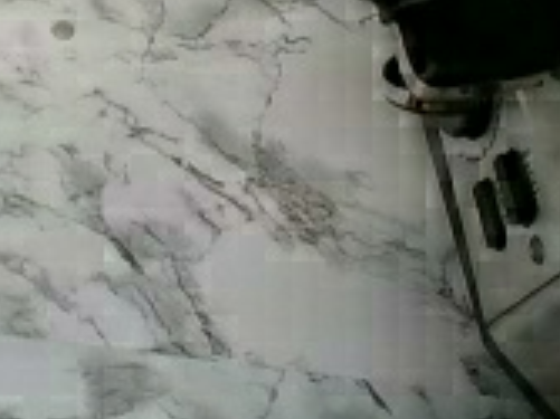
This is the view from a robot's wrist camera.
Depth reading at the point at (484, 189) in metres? 0.230 m.
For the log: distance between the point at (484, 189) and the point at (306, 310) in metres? 0.061 m.
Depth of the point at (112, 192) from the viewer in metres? 0.269 m.
